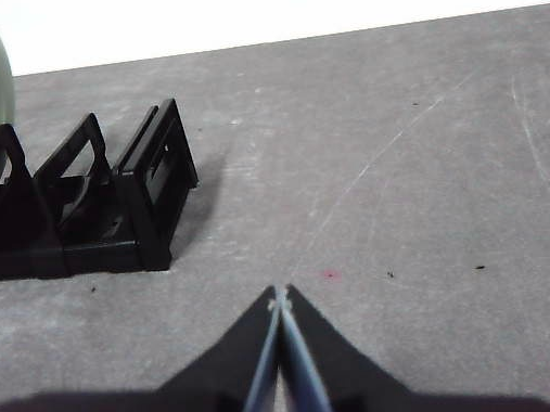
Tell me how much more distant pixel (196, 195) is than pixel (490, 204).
2.9 inches
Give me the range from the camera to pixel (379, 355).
10.1 inches
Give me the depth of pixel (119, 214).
15.5 inches
